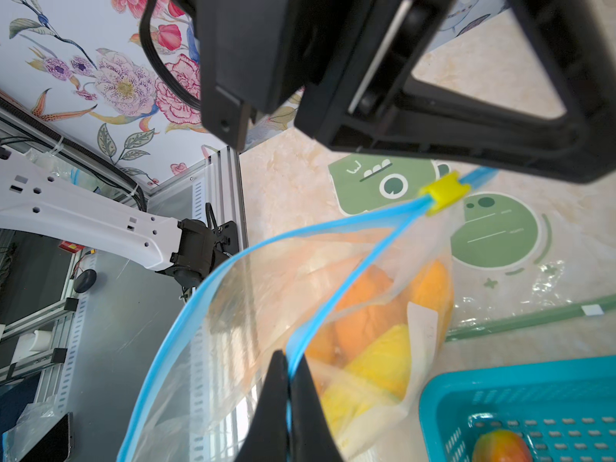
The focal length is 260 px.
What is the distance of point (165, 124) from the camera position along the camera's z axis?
558 millimetres

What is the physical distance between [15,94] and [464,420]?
0.834 m

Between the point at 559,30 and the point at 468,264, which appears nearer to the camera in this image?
the point at 559,30

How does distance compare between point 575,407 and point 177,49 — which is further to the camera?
point 177,49

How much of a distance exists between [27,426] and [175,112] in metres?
0.692

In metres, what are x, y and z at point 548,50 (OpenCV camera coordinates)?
(0.052, -0.036, 0.057)

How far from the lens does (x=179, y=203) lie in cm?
63.4

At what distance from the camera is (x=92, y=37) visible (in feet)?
1.316

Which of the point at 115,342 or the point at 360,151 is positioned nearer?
the point at 360,151

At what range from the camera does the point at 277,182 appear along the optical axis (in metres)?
0.537

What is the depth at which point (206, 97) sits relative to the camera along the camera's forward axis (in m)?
0.062

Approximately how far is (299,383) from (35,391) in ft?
2.827

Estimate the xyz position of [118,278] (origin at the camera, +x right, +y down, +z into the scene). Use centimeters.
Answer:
(-47.3, 10.9, 61.8)

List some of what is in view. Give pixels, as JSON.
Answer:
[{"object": "yellow slider", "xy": [445, 193]}]

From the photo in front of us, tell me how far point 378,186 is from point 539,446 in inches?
13.17

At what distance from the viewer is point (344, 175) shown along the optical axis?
0.478m

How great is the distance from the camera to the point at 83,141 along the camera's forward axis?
1.777 feet

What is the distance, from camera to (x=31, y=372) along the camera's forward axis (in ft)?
1.930
